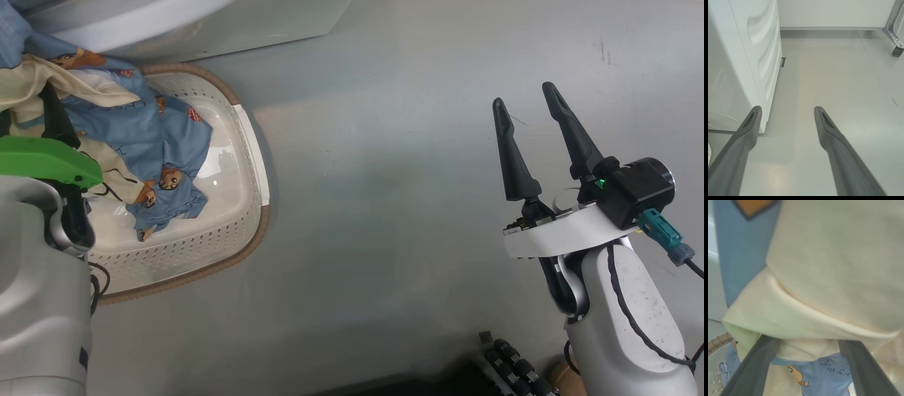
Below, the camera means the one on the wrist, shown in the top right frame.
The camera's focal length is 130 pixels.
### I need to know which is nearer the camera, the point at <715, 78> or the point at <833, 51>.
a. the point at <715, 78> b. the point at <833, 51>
a

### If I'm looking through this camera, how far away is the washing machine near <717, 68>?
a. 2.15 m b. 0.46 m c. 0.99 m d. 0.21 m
d

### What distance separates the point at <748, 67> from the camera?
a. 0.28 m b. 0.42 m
a

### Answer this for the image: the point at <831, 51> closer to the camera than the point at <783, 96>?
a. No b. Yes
a

